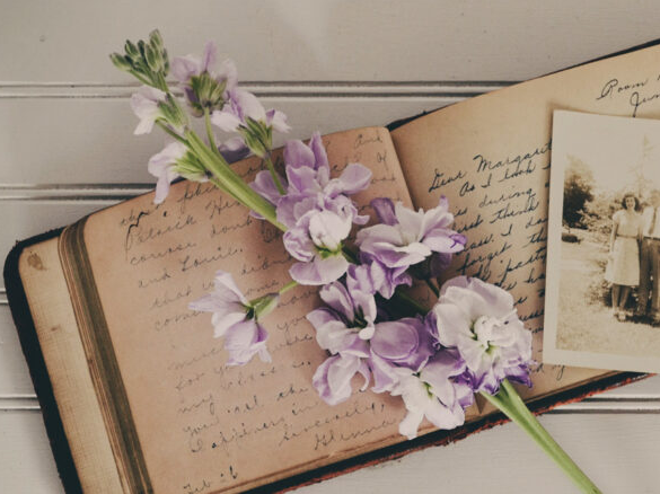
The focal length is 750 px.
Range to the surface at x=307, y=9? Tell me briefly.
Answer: Around 30.0cm.
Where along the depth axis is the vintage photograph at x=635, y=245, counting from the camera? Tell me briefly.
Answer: The vintage photograph at x=635, y=245 sits about 27.8cm away.
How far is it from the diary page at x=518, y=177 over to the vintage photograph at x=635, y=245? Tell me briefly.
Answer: Best guess: 5.0cm.
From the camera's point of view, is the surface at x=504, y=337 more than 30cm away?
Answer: no
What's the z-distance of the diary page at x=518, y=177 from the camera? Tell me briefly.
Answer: Maybe 27.9cm.
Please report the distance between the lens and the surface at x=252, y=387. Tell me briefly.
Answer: Around 27.0cm.
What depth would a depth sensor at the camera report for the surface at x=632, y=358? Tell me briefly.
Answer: Maybe 27.6cm.
